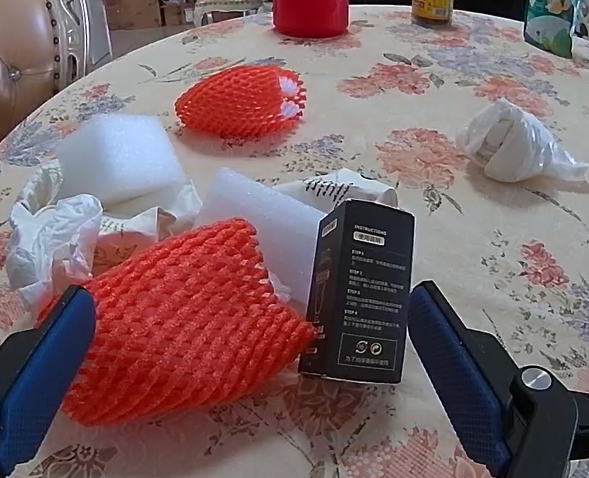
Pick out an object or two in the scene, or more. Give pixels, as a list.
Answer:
- orange foam net [180,331]

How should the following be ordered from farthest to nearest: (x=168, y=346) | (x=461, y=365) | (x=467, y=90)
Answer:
(x=467, y=90)
(x=168, y=346)
(x=461, y=365)

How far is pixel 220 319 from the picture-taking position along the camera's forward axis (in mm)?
188

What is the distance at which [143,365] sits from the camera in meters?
0.17

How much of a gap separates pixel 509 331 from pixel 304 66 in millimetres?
462

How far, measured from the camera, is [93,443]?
18.4 centimetres

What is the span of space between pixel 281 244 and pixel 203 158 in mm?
189

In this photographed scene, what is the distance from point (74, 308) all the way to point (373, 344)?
128 mm

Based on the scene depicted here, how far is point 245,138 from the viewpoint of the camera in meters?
0.42

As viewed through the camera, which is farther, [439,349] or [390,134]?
[390,134]

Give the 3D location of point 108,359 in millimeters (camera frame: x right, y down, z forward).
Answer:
(-76, 53, 166)

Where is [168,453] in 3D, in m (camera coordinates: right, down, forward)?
(-0.058, 0.106, 0.186)

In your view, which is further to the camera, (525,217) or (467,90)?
(467,90)

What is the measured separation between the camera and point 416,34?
28.28 inches

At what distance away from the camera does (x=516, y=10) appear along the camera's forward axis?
2.10 m

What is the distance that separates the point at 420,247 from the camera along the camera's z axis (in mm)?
301

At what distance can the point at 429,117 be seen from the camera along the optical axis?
458 mm

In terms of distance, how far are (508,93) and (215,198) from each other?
18.64 inches
